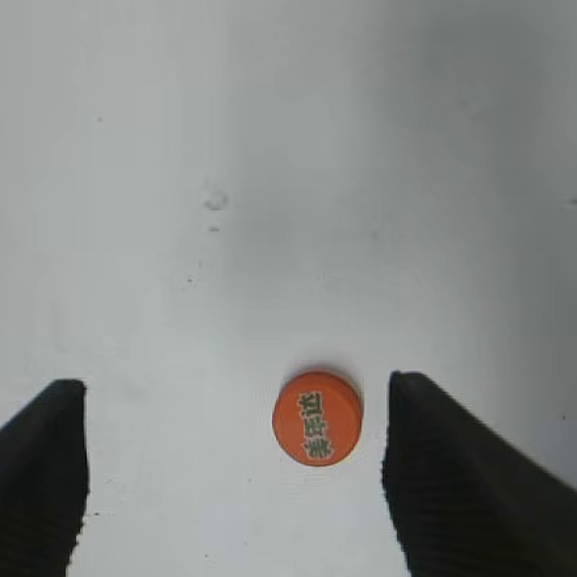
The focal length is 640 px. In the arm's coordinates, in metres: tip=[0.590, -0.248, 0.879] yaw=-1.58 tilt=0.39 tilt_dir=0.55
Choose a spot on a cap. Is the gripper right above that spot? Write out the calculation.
Cap: at (317, 417)
Where the gripper would land: (293, 339)
Error right in the image ≈ 0.008 m
Error up in the image ≈ -0.023 m
Image right, in the arm's axes = (cos(yaw), sin(yaw)) = (cos(-1.58), sin(-1.58)) = (-0.009, -1.000)
Image up, in the arm's axes = (-sin(yaw), cos(yaw)) = (1.000, -0.009)
Move = error right · image right + error up · image up = 0.008 · (-0.009, -1.000) + (-0.023) · (1.000, -0.009) = (-0.023, -0.008) m
Goal = tip + move = (0.590, -0.248) + (-0.023, -0.008) = (0.567, -0.256) m
Length of the move = √((-0.023)² + (-0.008)²) = 0.024 m
Lined up (within 0.02 m)? 0.024 ≥ 0.02, so no
